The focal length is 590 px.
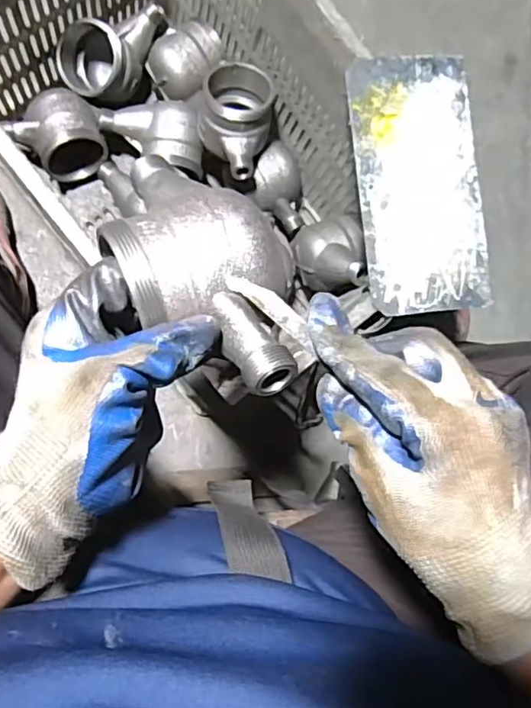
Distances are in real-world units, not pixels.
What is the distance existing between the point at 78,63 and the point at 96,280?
1.904 ft

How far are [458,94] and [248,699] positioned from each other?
0.560m

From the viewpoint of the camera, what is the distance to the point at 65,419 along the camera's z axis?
237mm

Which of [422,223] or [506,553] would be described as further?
[422,223]

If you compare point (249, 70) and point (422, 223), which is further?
point (249, 70)

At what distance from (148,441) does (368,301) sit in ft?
1.002

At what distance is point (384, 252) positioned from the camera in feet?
1.811

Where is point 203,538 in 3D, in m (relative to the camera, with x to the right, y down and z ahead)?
(-0.036, 0.106, 0.329)

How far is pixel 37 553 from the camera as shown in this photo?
24.9 centimetres

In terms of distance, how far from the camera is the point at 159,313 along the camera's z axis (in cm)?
27.0

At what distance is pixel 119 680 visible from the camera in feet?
0.623

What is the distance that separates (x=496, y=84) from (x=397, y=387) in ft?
2.609

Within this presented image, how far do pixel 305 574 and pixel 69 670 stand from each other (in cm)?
16.8

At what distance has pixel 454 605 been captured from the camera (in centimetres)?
24.9

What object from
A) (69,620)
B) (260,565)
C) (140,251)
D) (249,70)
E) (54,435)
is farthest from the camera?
(249,70)

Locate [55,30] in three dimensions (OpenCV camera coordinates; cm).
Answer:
(-23.9, -36.3, 67.5)

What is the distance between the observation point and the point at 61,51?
693 millimetres

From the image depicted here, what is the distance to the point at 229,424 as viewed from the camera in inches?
30.46

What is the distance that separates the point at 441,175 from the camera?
0.573 m

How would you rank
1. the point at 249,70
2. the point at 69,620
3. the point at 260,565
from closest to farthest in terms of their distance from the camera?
1. the point at 69,620
2. the point at 260,565
3. the point at 249,70

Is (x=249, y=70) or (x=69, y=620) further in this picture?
(x=249, y=70)

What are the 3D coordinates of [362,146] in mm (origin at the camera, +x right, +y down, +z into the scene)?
(86, -186, 556)

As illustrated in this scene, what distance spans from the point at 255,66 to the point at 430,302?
331 millimetres
